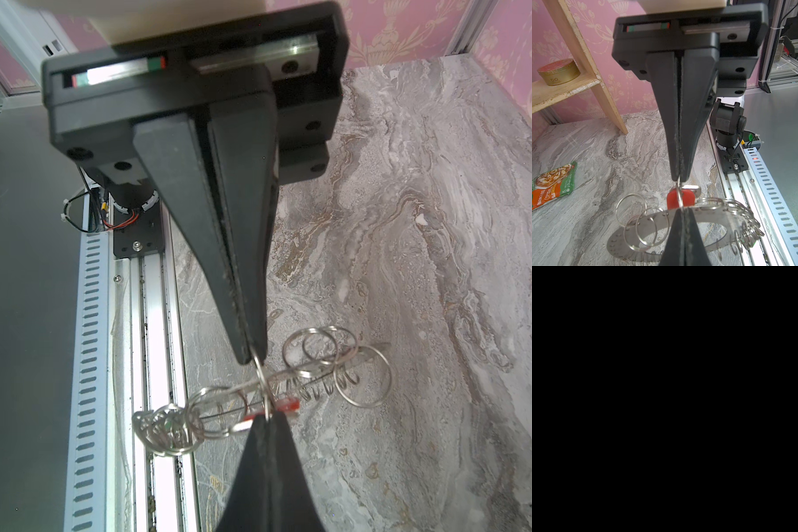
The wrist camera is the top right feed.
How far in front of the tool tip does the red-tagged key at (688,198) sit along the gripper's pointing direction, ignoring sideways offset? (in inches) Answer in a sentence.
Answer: Projected onto the approach axis, the distance from the fingertips to the red-tagged key at (688,198) comes to 0.6 in.
